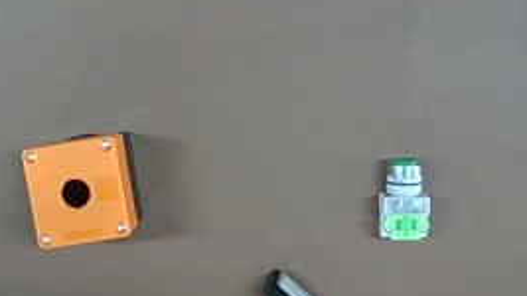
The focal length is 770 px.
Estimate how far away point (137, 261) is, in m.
0.638
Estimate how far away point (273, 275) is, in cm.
63.5
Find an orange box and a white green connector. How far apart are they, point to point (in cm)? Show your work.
Orange box: pixel (79, 182), depth ~ 57.9 cm
White green connector: pixel (405, 202), depth ~ 60.4 cm
Difference across the image ~ 25.2 cm
Depth difference = 60.4 - 57.9 = 2.5 cm
Distance = sqrt(difference across the image**2 + depth difference**2) = sqrt(25.2**2 + 2.5**2) = 25.3 cm
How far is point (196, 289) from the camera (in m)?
0.639
